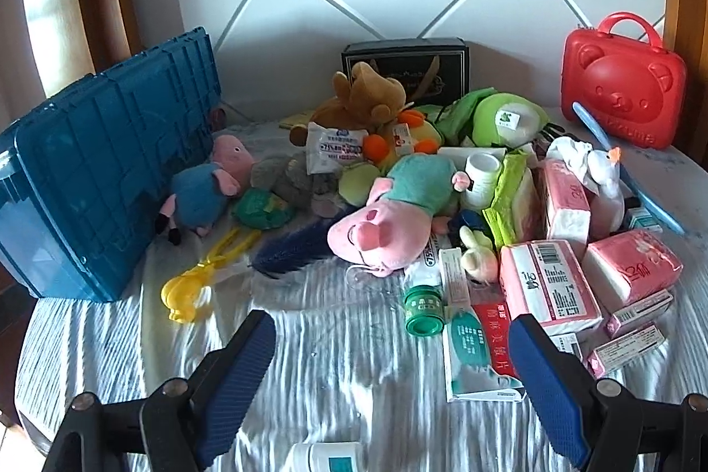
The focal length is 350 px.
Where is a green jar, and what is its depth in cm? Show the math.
Pixel: (424, 310)
Edge pixels: (420, 285), (428, 336)
Size in the image = √((428 - 420)² + (336 - 285)²) = 52 px
Real size ≈ 5.6 cm
Distance = focal length × real size / size in the image = 350 × 5.6 / 52 = 37.7 cm
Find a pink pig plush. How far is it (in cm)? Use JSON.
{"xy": [384, 218], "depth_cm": 40.4}
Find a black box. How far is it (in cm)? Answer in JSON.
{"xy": [407, 63], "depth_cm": 70.8}
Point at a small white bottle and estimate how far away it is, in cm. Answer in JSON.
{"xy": [327, 460], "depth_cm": 23.5}
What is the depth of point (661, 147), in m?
0.612
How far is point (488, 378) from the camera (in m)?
0.298
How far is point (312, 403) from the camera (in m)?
0.309
